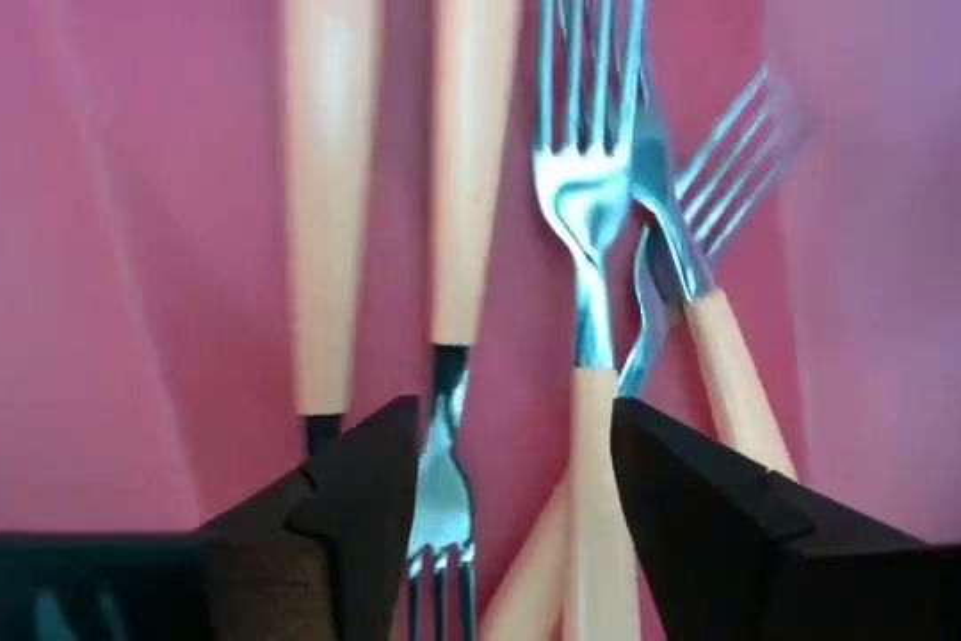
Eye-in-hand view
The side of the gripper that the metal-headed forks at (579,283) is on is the right.
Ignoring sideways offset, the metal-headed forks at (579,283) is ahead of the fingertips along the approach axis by 3.8 centimeters.
